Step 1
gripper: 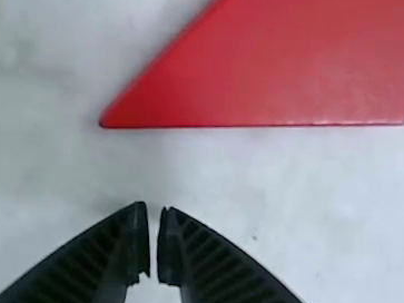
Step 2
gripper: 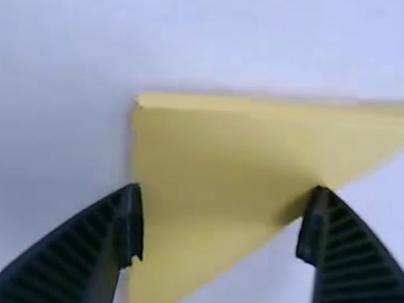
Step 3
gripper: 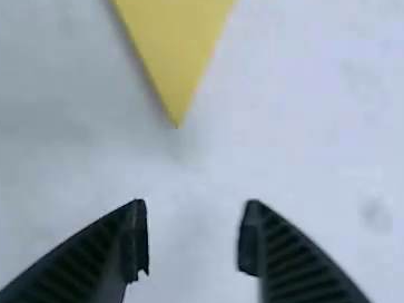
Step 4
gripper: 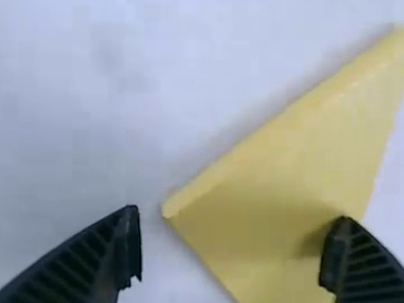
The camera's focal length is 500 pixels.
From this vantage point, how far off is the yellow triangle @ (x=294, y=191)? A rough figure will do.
13 centimeters
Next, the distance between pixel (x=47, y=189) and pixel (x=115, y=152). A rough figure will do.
2 centimeters
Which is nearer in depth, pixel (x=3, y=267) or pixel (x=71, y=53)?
pixel (x=71, y=53)
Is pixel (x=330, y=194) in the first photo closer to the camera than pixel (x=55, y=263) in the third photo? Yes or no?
no
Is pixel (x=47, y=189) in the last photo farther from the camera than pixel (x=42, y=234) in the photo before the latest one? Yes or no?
no
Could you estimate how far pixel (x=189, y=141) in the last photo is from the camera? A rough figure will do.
12 centimeters
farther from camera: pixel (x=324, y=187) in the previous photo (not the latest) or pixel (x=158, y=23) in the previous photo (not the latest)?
pixel (x=324, y=187) in the previous photo (not the latest)
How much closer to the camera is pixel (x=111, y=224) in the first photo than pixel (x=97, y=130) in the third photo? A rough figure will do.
2 centimeters
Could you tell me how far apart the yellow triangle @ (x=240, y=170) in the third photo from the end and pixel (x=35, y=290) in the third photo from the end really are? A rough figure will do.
7 centimeters
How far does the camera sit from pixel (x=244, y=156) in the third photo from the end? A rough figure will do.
14 centimeters
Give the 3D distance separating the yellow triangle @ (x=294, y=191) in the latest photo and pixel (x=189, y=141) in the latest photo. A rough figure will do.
3 centimeters
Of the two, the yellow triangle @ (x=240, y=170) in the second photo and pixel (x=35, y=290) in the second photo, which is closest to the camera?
pixel (x=35, y=290) in the second photo
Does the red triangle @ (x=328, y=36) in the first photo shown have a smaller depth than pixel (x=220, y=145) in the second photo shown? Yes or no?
yes
